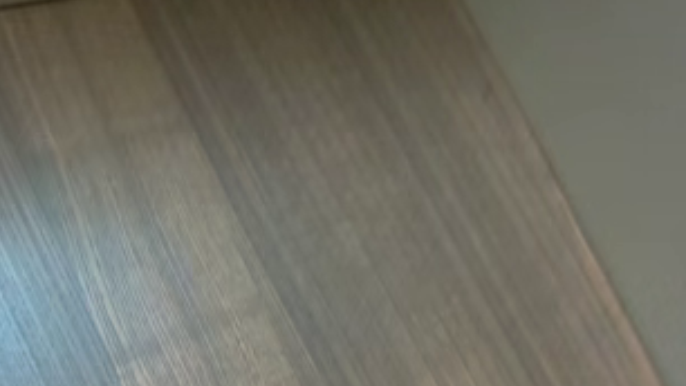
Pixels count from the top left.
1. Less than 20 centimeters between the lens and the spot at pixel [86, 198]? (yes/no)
No.
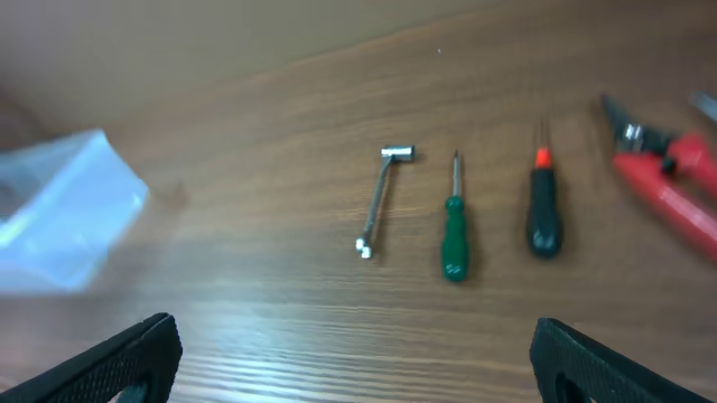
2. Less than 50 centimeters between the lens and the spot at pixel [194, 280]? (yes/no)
Yes.
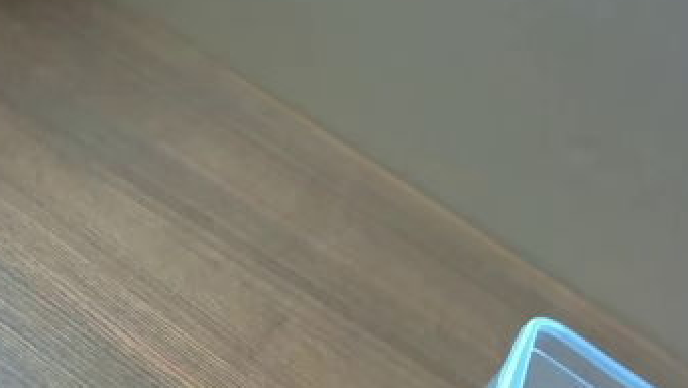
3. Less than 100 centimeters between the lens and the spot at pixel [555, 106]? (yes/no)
Yes.
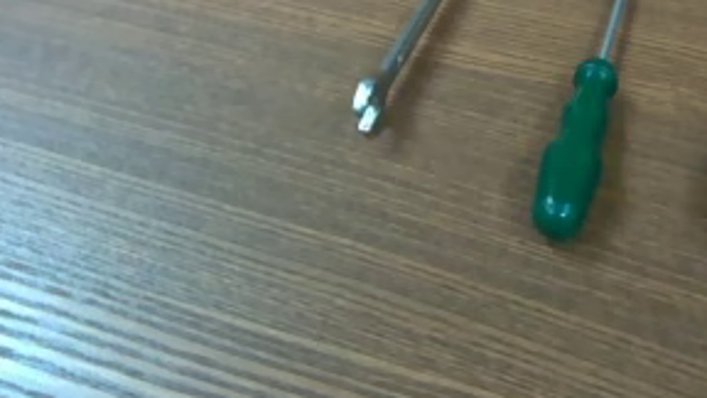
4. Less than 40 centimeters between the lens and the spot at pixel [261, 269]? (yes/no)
Yes.
